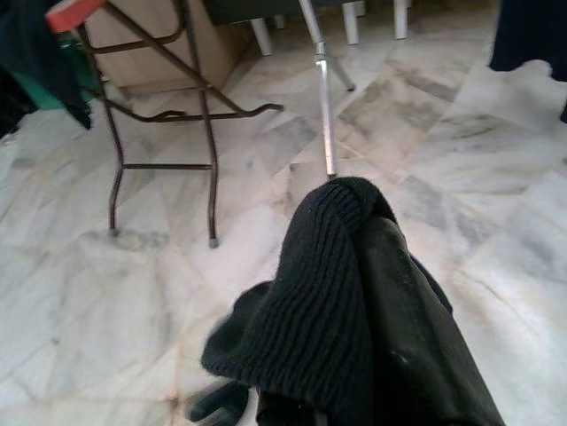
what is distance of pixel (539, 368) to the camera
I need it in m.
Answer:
Looks like 0.646 m.
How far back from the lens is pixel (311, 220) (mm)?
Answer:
Close to 70 mm.
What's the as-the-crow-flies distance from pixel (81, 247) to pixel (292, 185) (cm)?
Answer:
Best guess: 74.1 cm.
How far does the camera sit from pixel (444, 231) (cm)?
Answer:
I'd say 85.5 cm.
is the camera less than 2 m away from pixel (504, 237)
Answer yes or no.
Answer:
yes
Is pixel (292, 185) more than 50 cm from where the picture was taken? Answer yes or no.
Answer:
yes
